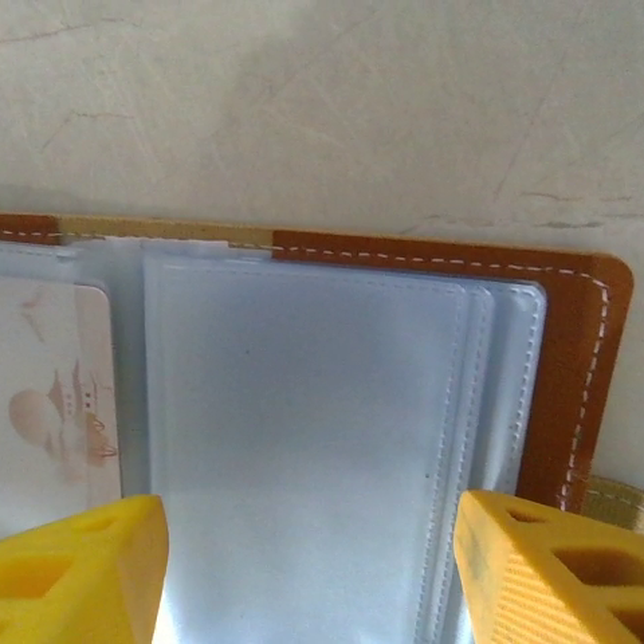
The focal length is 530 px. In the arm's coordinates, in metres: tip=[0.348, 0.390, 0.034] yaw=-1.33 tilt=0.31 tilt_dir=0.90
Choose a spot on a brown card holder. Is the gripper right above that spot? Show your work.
Brown card holder: at (585, 285)
Where the gripper would land: (317, 498)
Error right in the image ≈ 0.044 m
Error up in the image ≈ 0.042 m
Image right, in the arm's axes = (cos(yaw), sin(yaw)) = (cos(-1.33), sin(-1.33)) = (0.238, -0.971)
Image up, in the arm's axes = (-sin(yaw), cos(yaw)) = (0.971, 0.238)
Move = error right · image right + error up · image up = 0.044 · (0.238, -0.971) + 0.042 · (0.971, 0.238) = (0.051, -0.033) m
New position = tip + move = (0.348, 0.390) + (0.051, -0.033) = (0.399, 0.357) m
Length of the move = √(0.051² + (-0.033)²) = 0.061 m
Lined up (within 0.02 m)? 0.061 ≥ 0.02, so no
